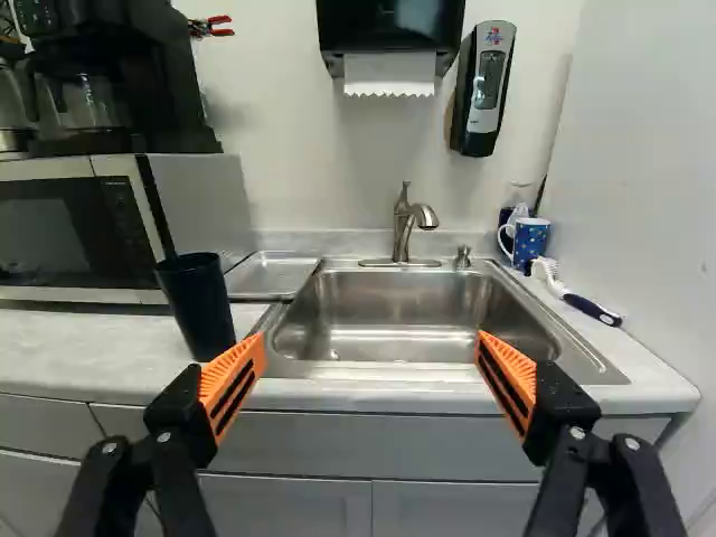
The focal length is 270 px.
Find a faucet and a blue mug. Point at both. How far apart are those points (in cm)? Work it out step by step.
Faucet: pixel (411, 209), depth ≈ 67.5 cm
Blue mug: pixel (530, 234), depth ≈ 74.9 cm
Offset in the image plane ≈ 35.2 cm
Depth offset = 74.9 - 67.5 = 7.4 cm
Total distance = sqrt(offset in the image plane^2 + depth offset^2) = sqrt(35.2^2 + 7.4^2) = 36.0 cm
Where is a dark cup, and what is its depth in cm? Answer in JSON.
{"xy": [190, 279], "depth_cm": 38.7}
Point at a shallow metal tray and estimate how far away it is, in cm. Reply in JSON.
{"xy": [272, 276], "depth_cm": 77.0}
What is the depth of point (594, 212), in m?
0.610
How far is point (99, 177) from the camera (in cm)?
46.4
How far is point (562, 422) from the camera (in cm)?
11.0
